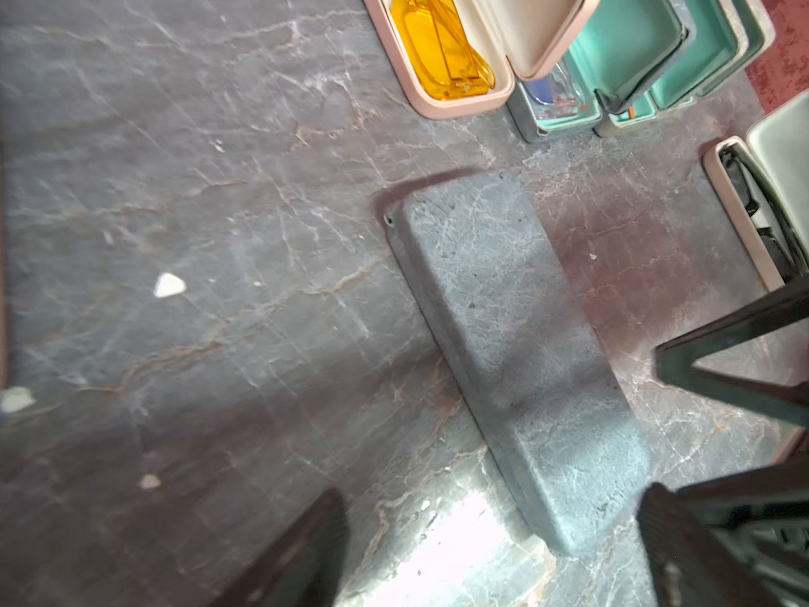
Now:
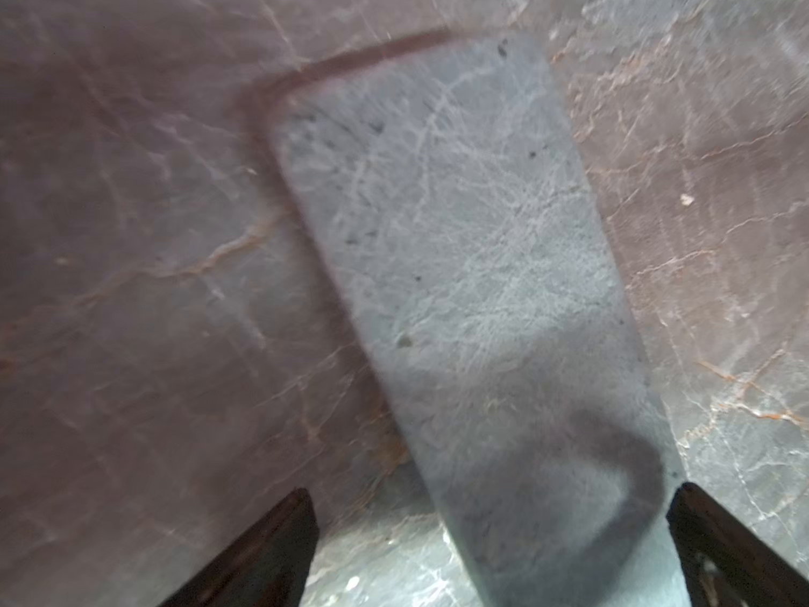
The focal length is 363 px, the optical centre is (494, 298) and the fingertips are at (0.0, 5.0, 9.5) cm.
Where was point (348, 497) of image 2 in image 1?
[420, 439]
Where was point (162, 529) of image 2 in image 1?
[304, 460]
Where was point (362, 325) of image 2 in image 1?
[450, 297]
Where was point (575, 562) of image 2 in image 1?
[572, 438]
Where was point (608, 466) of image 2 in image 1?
[580, 379]
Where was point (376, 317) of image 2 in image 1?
[457, 292]
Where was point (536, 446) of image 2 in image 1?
[541, 365]
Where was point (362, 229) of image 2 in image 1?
[448, 251]
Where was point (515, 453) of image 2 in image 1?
[531, 369]
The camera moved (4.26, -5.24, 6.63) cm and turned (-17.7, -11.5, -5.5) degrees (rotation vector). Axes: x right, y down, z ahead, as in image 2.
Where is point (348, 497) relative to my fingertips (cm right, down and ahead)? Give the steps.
Match in image 1: (420, 439)
Lens distortion: small
Corrected for the turn = (420, 439) rotated by (17.7, 11.5, 5.5) degrees = (490, 315)
Disparity in y = 315 - 497 = -182 px
Pixels from centre = 315 - 298 = 17 px
Depth = (focal length * move down - pixels from centre * move ahead) / disparity = (363 * (-5.24) - 17 * 6.63) / (-182) = (-1902.12 - 112.71) / (-182) = -2014.83 / (-182) = 11.1 cm
Right of the camera: about -4.4 cm
Down from the camera: about 5.8 cm
From the fingertips = (right, down, depth) - fingertips = (-4.4, 5.8, 11.1) - (0.0, 5.0, 9.5) = (-4.4, 0.8, 1.6) cm
Is that point where the fingertips would close? maybe
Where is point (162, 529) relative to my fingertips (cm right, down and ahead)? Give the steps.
Match in image 1: (304, 460)
Lens distortion: small
Corrected for the turn = (304, 460) rotated by (17.7, 11.5, 5.5) degrees = (392, 319)
Disparity in x = 392 - 162 = 230 px
Pixels from centre = 392 - 494 = -102 px
Depth = (focal length * move right - pixels from centre * move ahead) / disparity = (363 * 4.26 - (-102) * 6.63) / 230 = (1546.38 - (-676.26)) / 230 = 2222.64 / 230 = 9.7 cm
Right of the camera: about -8.9 cm
Down from the camera: about 5.8 cm
From the fingertips = (right, down, depth) - fingertips = (-8.9, 5.8, 9.7) - (0.0, 5.0, 9.5) = (-8.9, 0.8, 0.2) cm
Is that point where the fingertips would close? no
